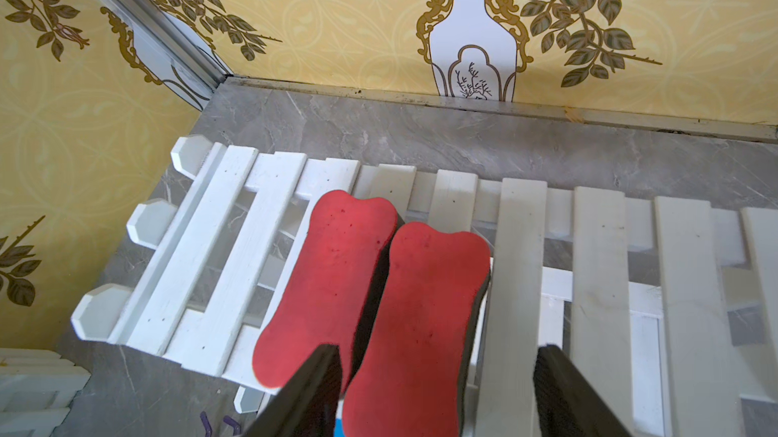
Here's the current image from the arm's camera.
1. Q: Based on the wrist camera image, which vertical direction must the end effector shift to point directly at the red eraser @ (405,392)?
down
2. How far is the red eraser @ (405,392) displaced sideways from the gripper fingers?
left: 0.3 inches
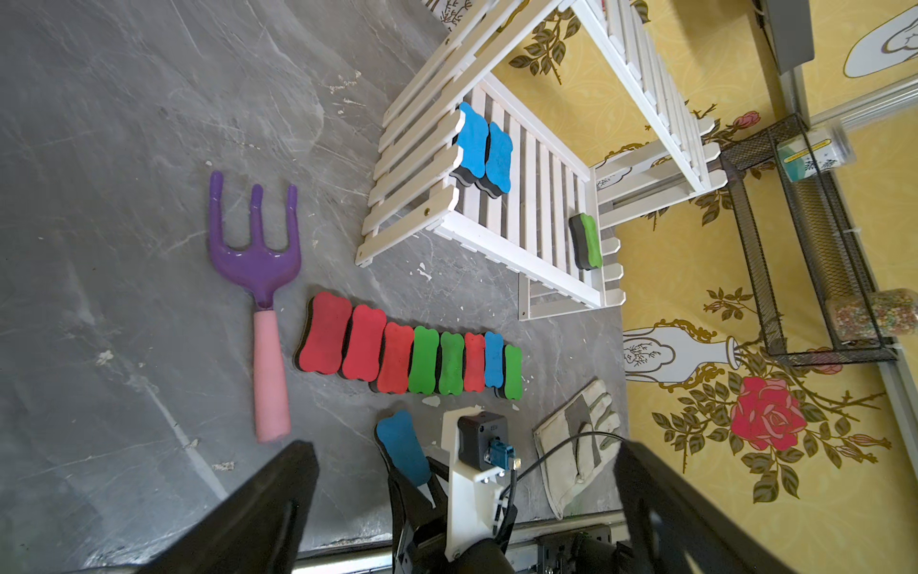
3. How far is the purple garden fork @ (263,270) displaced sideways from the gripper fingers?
left: 7.1 inches
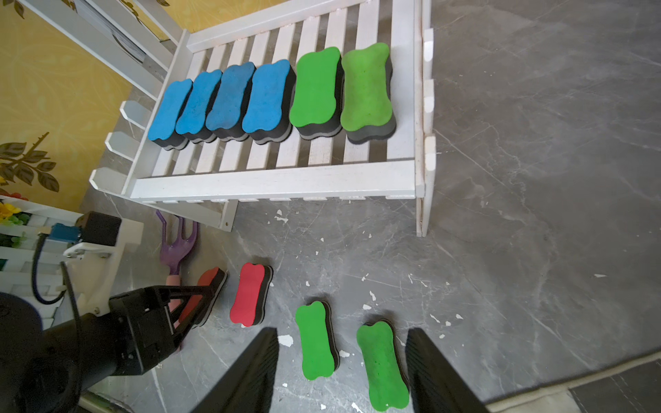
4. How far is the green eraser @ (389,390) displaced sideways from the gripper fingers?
right: 1.9 inches
